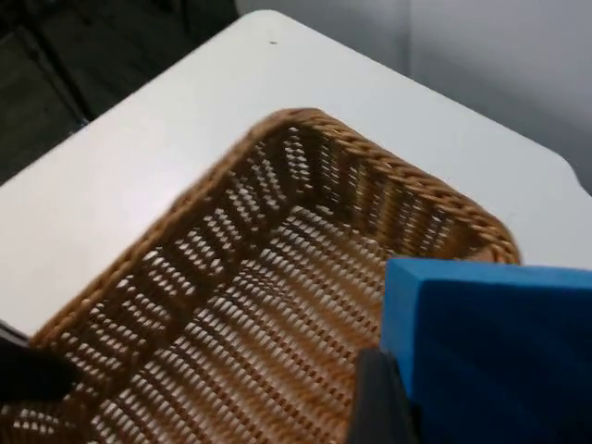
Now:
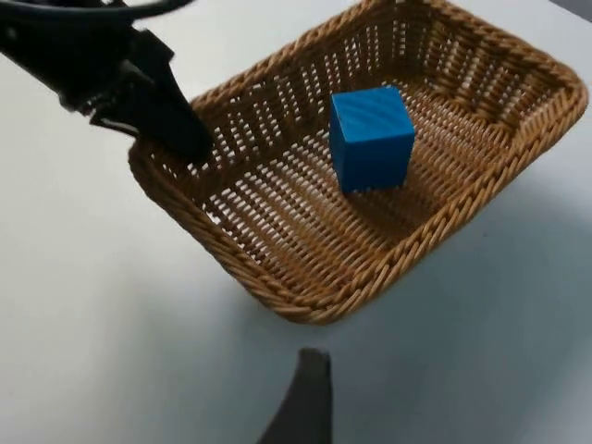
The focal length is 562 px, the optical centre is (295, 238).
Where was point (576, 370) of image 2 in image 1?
out of view
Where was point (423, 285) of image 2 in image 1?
out of view
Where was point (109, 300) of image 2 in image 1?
out of view
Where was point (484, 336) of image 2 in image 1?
out of view
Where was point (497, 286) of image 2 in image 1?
out of view
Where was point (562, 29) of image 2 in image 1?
[488, 161]
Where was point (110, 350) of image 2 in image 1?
out of view
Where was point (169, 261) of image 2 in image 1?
out of view
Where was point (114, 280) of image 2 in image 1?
out of view
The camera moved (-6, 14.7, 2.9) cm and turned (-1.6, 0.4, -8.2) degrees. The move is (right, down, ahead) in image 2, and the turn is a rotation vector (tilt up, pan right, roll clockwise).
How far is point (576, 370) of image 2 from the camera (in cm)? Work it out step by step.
Match in image 1: out of view, so can't triangulate
Depth by eye: about 38.5 cm
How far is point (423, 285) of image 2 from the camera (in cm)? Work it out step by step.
Match in image 1: out of view, so can't triangulate
Depth by eye: about 42.8 cm
